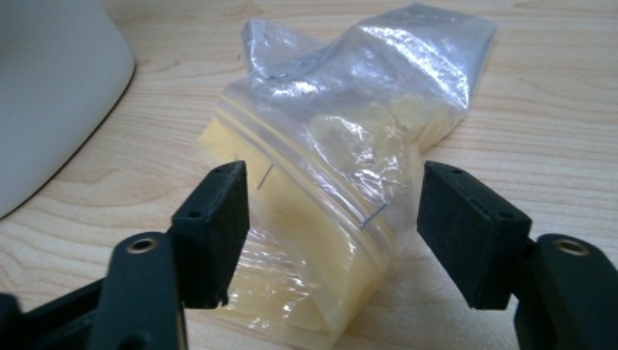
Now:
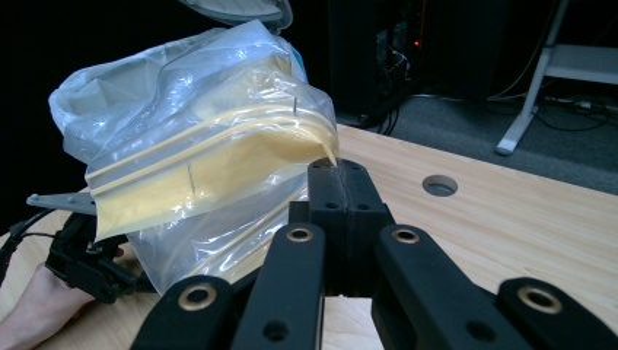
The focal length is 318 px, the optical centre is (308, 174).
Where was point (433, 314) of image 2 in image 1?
on the gripper
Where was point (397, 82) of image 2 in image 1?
out of view
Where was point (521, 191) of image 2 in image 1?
out of view
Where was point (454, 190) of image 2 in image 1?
out of view
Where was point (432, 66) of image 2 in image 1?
out of view
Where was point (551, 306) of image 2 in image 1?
on the gripper
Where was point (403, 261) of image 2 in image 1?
on the gripper
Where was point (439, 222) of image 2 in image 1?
out of view
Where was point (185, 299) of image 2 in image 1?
on the gripper
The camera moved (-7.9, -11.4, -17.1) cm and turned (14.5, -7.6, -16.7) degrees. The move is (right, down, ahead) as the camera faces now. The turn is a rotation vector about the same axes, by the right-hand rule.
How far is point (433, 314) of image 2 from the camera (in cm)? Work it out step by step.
Same point in image 1: it moves with the camera, so can't triangulate
Estimated depth ≈ 5.1 cm
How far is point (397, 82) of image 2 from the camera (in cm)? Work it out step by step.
Same point in image 1: out of view, so can't triangulate
Estimated depth ≈ 180.2 cm
